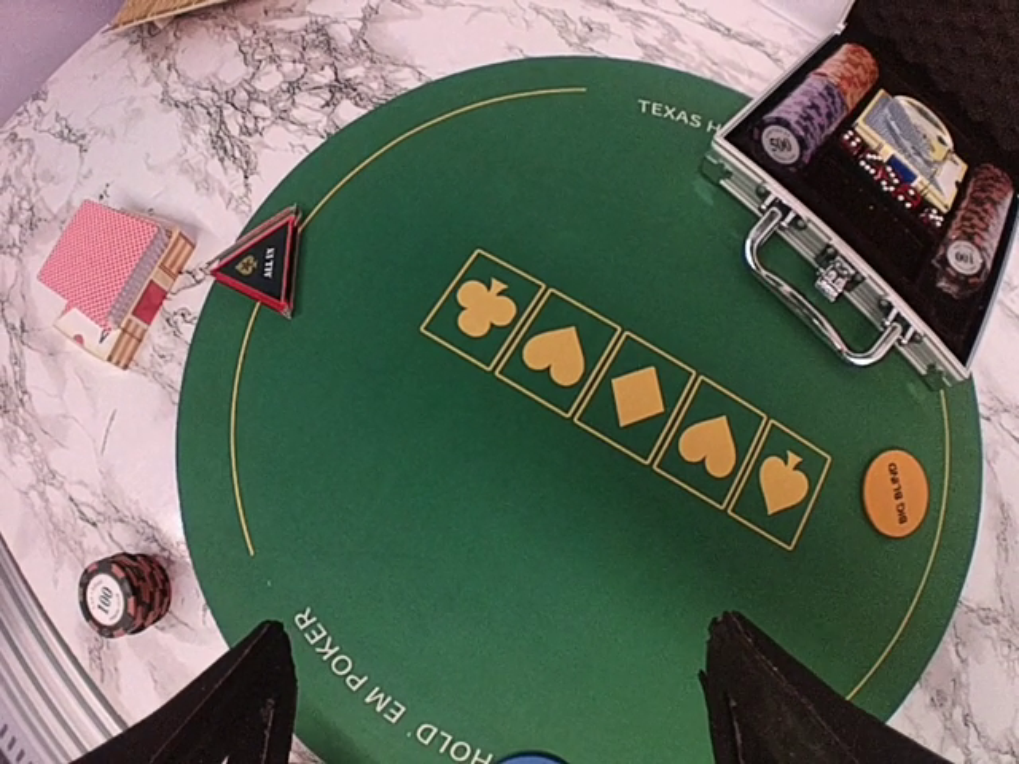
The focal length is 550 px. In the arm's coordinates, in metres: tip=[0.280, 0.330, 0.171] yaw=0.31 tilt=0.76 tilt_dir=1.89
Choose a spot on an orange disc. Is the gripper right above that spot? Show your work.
Orange disc: pixel (894, 494)
Going straight down, the gripper lands at: (504, 590)
Error right in the picture ≈ 0.219 m
Error up in the picture ≈ 0.031 m
Picture right, in the arm's axes = (cos(yaw), sin(yaw)) = (cos(0.31), sin(0.31)) = (0.952, 0.305)
Picture up, in the arm's axes = (-sin(yaw), cos(yaw)) = (-0.305, 0.952)
Move = error right * picture right + error up * picture up = 0.219 * (0.952, 0.305) + 0.031 * (-0.305, 0.952) = (0.199, 0.096) m
Target = tip + move = (0.280, 0.330) + (0.199, 0.096) = (0.479, 0.426) m
Length of the move = sqrt(0.199^2 + 0.096^2) = 0.221 m
Lined up (within 0.02 m)? 0.221 >= 0.02, so no
